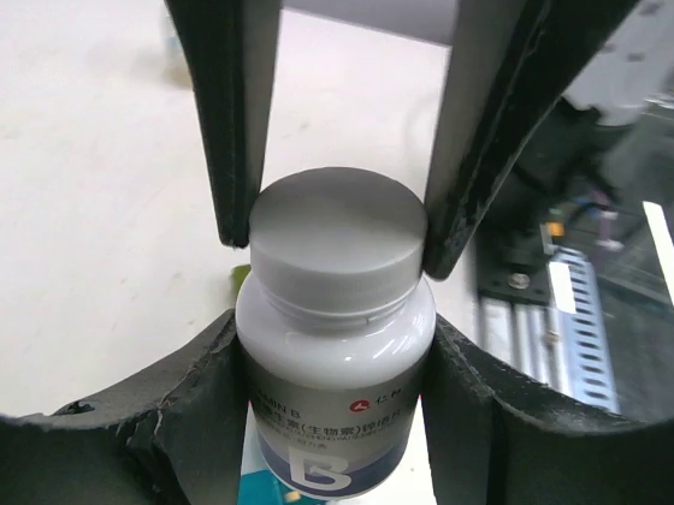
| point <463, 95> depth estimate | 8.4 centimeters |
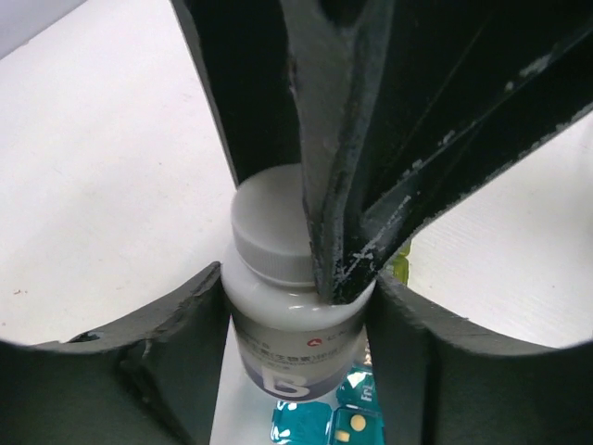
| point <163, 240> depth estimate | 33.2 centimeters |
